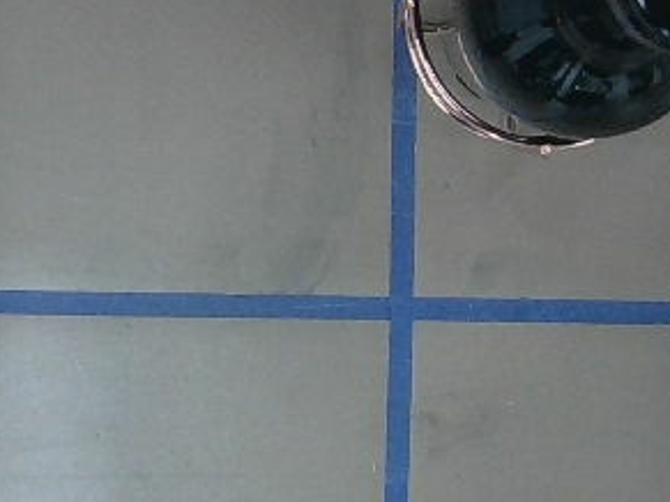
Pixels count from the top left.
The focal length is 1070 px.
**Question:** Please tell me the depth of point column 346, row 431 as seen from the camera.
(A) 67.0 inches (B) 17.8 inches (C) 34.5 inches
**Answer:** B

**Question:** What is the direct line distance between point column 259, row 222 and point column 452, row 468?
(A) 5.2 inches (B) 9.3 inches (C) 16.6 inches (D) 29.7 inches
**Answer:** A

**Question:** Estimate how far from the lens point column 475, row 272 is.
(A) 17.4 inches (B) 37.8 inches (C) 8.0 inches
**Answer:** A

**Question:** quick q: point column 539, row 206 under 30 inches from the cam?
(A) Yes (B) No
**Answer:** A

